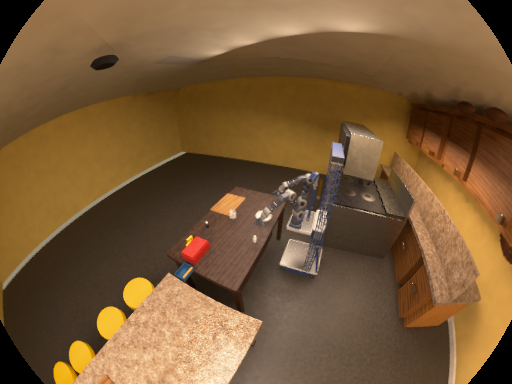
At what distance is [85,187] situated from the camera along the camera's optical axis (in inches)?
147.40

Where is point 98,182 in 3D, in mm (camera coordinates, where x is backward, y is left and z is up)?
(-4218, 5482, 331)

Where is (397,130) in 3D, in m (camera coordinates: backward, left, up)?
(-3.812, -4.366, 1.898)

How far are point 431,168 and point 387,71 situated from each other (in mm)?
3413

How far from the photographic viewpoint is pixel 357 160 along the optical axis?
1903mm

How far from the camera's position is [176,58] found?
69.98 inches

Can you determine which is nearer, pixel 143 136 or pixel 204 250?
pixel 204 250

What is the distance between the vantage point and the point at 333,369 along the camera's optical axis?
3.706 feet

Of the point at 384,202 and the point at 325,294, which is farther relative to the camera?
the point at 384,202

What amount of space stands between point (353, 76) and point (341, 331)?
4.701m

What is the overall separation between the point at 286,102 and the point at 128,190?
6018 millimetres

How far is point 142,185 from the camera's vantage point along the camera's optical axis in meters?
5.017

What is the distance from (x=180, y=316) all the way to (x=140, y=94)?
7195 mm

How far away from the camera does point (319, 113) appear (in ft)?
15.496

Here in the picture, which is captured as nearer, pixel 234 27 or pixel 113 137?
pixel 234 27

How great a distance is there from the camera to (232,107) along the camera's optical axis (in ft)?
18.974

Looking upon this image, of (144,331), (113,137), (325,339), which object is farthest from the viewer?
(113,137)

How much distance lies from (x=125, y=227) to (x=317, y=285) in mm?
4257

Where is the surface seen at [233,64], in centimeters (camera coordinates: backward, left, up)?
(-275.4, 44.7, 253.4)

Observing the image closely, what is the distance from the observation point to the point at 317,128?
4989 mm

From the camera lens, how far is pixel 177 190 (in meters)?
4.723

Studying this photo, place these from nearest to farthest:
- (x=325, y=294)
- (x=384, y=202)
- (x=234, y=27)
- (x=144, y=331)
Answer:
(x=144, y=331) → (x=234, y=27) → (x=325, y=294) → (x=384, y=202)

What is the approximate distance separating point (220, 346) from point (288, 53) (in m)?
3.426
